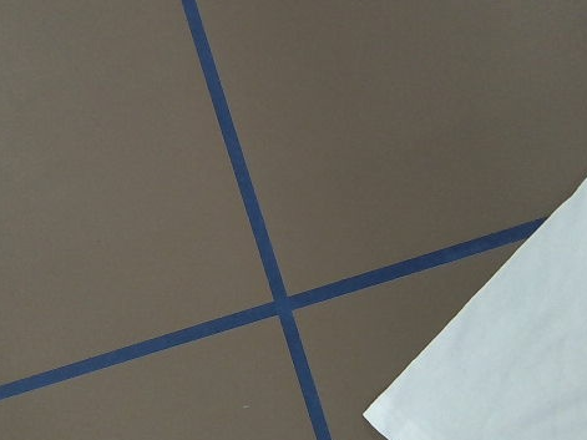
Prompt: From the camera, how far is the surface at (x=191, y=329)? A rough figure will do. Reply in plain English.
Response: Around 40 centimetres.

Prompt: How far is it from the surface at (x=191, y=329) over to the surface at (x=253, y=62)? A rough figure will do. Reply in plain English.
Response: Around 20 centimetres.

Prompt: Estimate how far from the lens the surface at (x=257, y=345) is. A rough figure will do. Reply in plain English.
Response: Its depth is about 40 centimetres.

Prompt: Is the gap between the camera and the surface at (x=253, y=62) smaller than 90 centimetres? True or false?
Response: true

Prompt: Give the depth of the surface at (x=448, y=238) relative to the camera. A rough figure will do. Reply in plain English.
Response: Somewhere near 40 centimetres.

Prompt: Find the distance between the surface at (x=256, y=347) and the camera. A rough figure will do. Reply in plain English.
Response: 40 centimetres from the camera.

